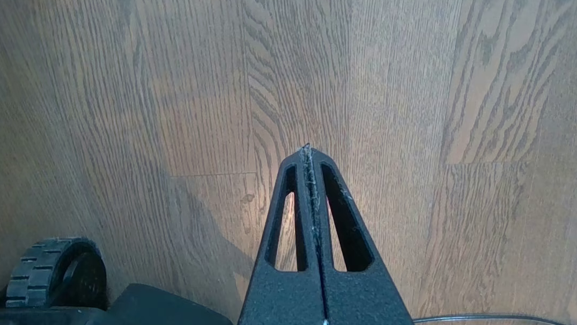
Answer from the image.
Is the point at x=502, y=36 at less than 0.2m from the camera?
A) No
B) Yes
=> A
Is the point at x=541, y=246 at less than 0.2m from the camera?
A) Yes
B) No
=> B
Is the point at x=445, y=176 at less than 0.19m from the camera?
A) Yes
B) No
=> B
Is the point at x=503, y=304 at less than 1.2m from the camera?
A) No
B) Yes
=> B
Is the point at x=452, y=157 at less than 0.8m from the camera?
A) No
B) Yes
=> B
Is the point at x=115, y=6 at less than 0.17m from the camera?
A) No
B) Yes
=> A
